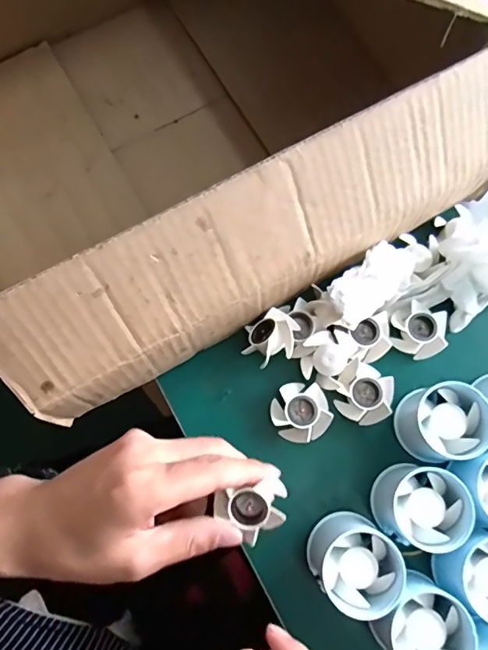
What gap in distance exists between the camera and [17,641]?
42.2cm

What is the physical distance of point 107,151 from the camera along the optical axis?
0.433 meters

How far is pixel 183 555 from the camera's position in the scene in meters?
0.280

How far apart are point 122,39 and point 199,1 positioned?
0.085m

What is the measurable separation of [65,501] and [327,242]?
23.3 centimetres

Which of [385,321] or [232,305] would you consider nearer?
[232,305]

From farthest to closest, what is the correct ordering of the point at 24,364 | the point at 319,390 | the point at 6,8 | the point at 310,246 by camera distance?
the point at 6,8 > the point at 319,390 > the point at 310,246 > the point at 24,364

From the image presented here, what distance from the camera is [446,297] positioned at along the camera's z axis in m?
0.390

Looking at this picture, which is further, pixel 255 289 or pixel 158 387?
pixel 158 387

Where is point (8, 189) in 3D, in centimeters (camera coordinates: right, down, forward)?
(-19.8, -11.3, 40.7)

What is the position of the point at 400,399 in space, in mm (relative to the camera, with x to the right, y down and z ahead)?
(122, 58, 377)

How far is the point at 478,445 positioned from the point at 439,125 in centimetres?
21.9

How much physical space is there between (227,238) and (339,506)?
8.21 inches

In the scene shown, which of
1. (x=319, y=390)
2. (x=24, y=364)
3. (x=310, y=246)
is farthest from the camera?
(x=319, y=390)

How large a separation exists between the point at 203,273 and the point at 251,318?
0.237 ft

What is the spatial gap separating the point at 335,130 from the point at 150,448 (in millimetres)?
225

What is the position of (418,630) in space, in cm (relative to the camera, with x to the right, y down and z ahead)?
(10.8, 19.0, 30.1)

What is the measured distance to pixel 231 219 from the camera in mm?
303

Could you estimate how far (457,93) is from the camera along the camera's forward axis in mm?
326

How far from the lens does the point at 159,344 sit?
1.071 feet

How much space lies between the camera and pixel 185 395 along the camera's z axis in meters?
0.379

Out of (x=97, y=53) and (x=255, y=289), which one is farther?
(x=97, y=53)

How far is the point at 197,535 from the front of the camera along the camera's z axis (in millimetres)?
284
